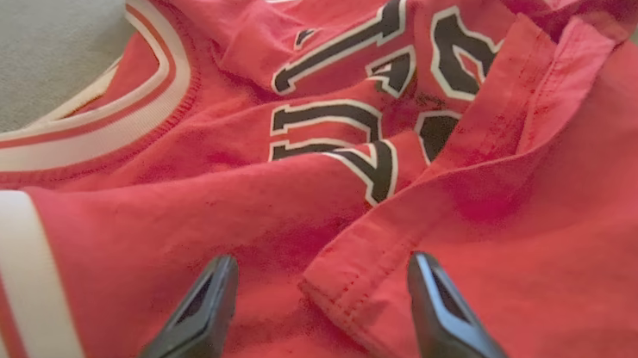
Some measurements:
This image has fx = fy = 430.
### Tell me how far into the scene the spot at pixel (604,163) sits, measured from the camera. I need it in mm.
approx. 161 millimetres

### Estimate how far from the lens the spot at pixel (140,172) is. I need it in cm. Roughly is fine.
approx. 16 centimetres

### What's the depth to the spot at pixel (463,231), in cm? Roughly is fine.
approx. 14 centimetres

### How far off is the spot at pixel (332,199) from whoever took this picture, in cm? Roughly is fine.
approx. 13 centimetres

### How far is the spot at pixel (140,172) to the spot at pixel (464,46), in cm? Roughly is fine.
approx. 14 centimetres

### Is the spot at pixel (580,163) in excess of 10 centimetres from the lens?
yes

